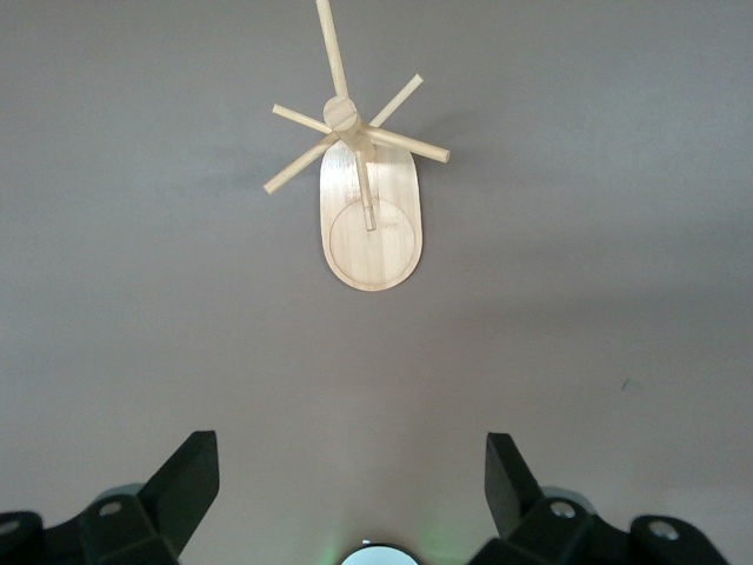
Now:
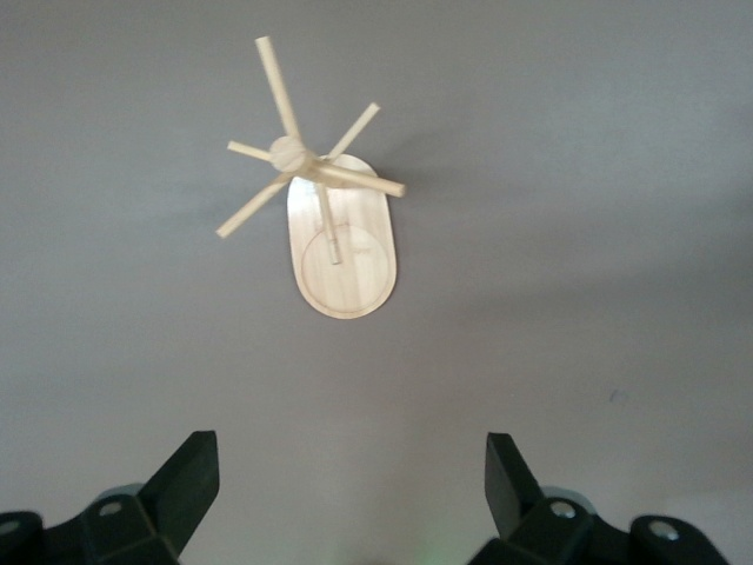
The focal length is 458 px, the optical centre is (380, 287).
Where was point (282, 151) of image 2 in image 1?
[335, 110]
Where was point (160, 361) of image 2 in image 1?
[185, 321]
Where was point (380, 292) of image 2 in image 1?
[405, 266]
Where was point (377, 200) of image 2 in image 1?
[408, 176]
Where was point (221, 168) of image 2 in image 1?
[257, 135]
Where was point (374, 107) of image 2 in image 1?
[418, 79]
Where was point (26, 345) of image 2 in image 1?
[57, 297]
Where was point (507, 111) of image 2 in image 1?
[542, 95]
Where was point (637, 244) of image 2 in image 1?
[660, 236]
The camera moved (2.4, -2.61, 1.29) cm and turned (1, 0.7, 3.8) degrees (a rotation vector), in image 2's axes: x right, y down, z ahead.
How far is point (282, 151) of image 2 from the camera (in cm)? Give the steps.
Match in image 1: (335, 110)
Lens distortion: small
With the camera's turn undone = (335, 110) rotated by (-1, -0.7, -3.8) degrees = (318, 122)
Parallax in x = 318 - 282 = 36 px
Pixels from centre = 318 - 380 = -62 px
Depth = (focal length * move right - pixels from centre * move ahead) / parallax = (458 * 2.4 - (-62) * 1.29) / 36 = (1099.2 - (-79.98)) / 36 = 1179.18 / 36 = 32.8 cm
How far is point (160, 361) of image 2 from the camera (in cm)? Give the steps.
Match in image 1: (185, 321)
Lens distortion: small
With the camera's turn undone = (185, 321) rotated by (-1, -0.7, -3.8) degrees = (181, 342)
Parallax in x = 181 - 160 = 21 px
Pixels from centre = 181 - 380 = -199 px
Depth = (focal length * move right - pixels from centre * move ahead) / parallax = (458 * 2.4 - (-199) * 1.29) / 21 = (1099.2 - (-256.71)) / 21 = 1355.91 / 21 = 64.6 cm
